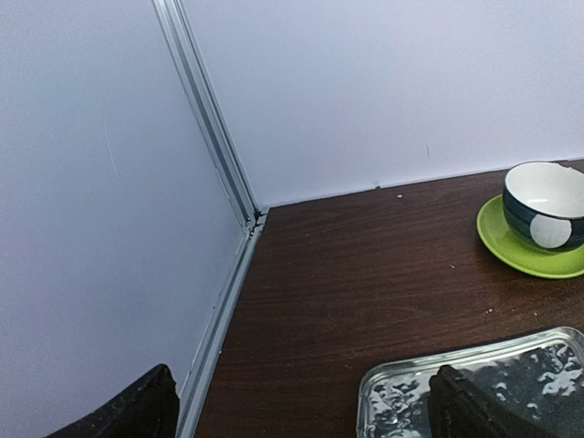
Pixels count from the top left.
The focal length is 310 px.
the surface at <238, 50> or the surface at <234, 154> farther away: surface at <234, 154>
the surface at <535, 187> or the surface at <166, 113> farther away: surface at <166, 113>
the surface at <294, 402> or the surface at <554, 137> farther away: surface at <554, 137>
the surface at <109, 255> z-depth (metres): 0.23
point-to-point distance the surface at <238, 50>–the surface at <554, 137> (metres): 0.53
est. distance the surface at <166, 113> to the surface at <294, 402> (metres): 0.35
